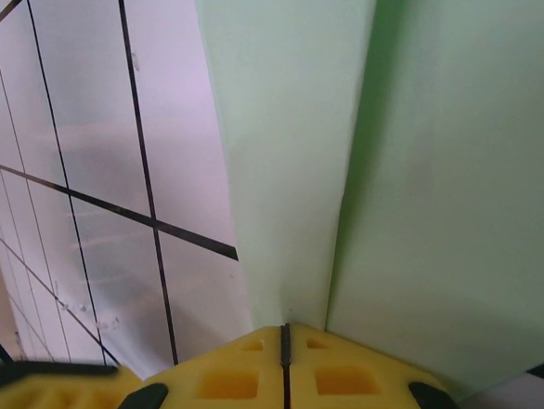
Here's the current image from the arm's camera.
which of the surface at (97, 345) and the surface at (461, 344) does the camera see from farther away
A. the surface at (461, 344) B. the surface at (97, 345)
B. the surface at (97, 345)
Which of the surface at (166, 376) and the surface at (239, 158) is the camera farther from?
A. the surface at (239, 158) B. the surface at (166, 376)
A. the surface at (239, 158)
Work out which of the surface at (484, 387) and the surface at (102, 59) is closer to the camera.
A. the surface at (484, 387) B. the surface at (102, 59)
A. the surface at (484, 387)
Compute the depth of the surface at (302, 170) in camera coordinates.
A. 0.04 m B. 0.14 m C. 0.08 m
C. 0.08 m
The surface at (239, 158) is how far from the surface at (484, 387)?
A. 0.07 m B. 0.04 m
A. 0.07 m
